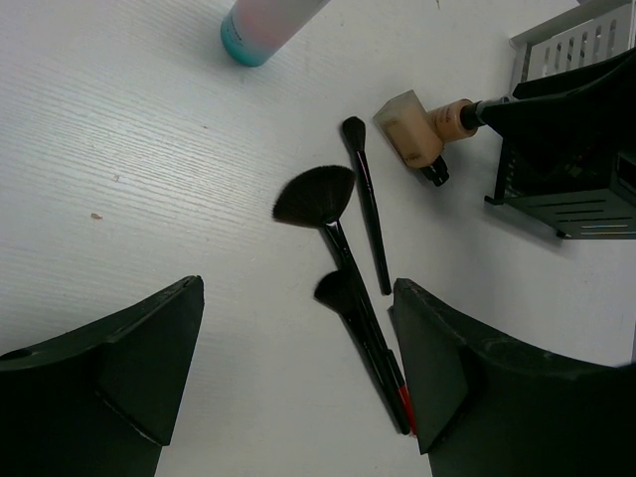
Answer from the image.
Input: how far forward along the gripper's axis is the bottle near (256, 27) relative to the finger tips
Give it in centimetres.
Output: 19.7 cm
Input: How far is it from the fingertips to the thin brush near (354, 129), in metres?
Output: 0.242 m
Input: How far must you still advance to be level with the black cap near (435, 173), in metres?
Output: 0.223 m
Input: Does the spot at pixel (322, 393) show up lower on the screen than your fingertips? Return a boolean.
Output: true
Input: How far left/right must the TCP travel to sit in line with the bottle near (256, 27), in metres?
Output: left by 0.032 m
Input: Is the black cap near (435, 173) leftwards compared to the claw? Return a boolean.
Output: false
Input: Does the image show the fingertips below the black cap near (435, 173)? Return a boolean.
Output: true
